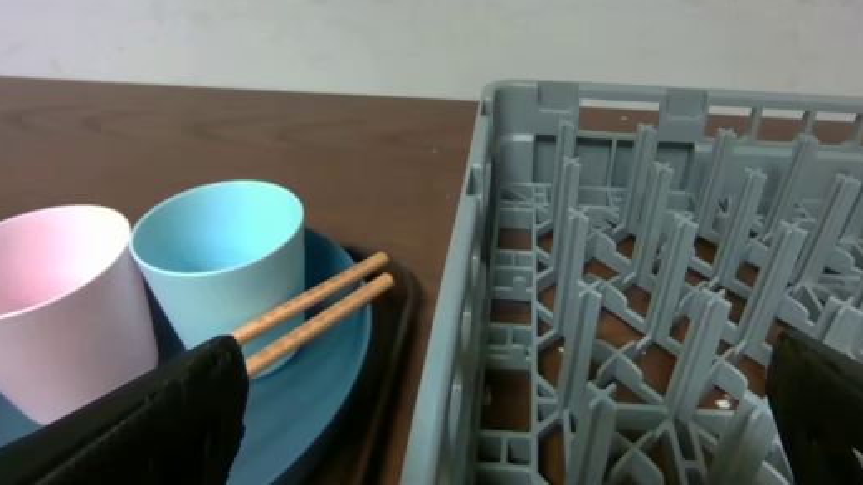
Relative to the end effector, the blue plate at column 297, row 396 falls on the left.
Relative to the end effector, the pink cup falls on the left.
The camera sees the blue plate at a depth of 27 cm.
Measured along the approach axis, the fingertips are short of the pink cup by 10 cm.
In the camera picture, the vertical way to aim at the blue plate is down.
